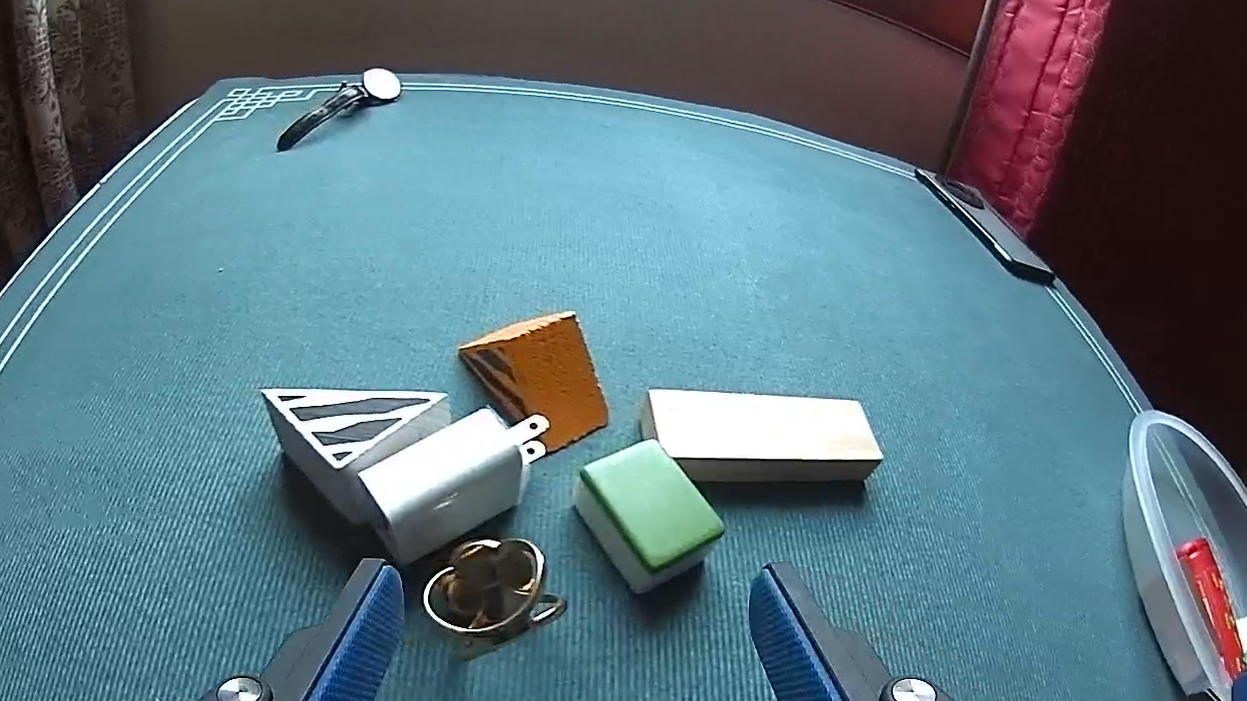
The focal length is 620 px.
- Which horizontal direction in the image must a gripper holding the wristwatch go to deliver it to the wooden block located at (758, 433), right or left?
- Right.
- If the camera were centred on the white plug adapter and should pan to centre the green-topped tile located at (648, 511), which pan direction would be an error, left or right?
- Left.
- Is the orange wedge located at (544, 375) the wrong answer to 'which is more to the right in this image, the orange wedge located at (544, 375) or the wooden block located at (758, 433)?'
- Yes.
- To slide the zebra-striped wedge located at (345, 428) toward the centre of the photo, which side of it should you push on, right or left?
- Left.
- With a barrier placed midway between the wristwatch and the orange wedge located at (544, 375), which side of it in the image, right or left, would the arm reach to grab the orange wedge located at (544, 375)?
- Right.
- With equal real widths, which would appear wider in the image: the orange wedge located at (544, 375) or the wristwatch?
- The orange wedge.
